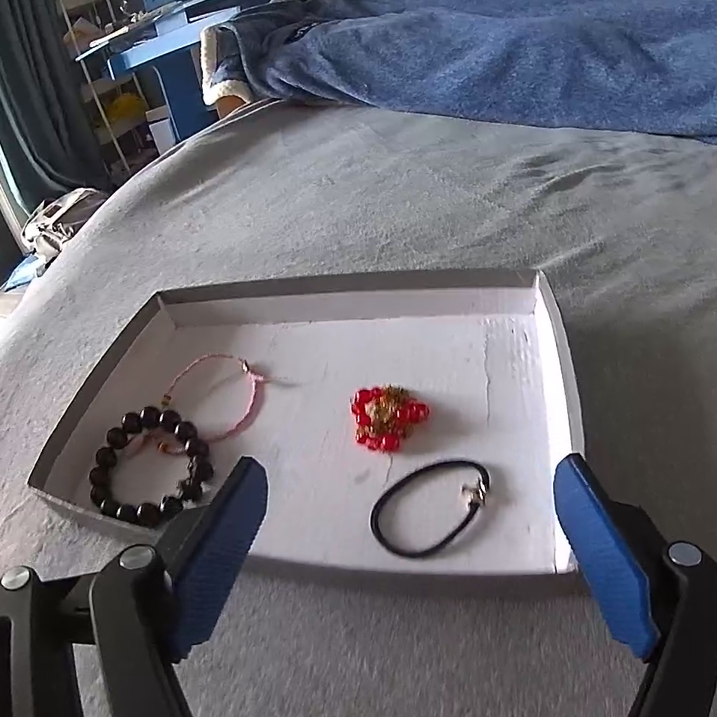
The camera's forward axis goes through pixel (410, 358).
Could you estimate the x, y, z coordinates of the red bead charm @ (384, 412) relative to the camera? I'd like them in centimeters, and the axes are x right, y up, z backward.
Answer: (-1.1, -3.4, -23.9)
